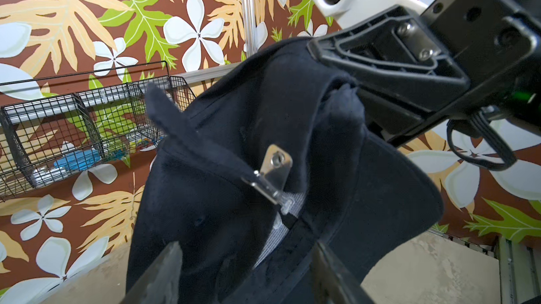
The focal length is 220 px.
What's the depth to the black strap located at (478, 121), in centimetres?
13.9 cm
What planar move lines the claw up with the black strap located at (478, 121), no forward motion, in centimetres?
14.5 cm right / 2.9 cm up
